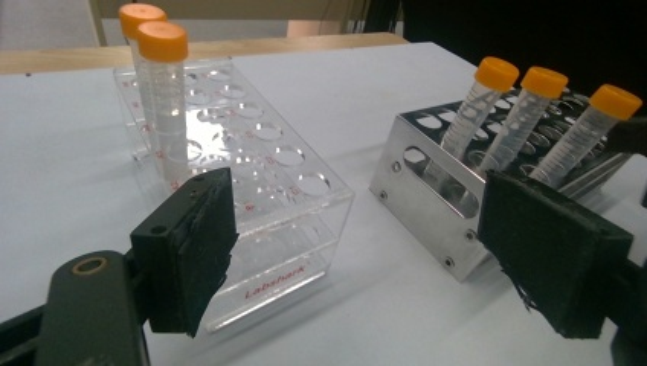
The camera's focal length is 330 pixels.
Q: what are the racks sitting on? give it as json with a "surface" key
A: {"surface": "white tabletop"}
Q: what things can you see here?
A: there's a clear plastic rack and a metal rack, five clear tubes with orange caps, and dark gripper fingers at the edges.
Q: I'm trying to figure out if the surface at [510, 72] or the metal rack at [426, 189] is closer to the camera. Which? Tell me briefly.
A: Closer: the surface at [510, 72]
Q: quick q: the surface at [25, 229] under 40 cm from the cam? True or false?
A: true
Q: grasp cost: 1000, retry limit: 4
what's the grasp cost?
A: the grasp cost is 1000.
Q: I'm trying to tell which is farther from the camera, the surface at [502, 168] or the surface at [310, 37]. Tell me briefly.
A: The surface at [310, 37] is deeper.
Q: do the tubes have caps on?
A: yes, they do
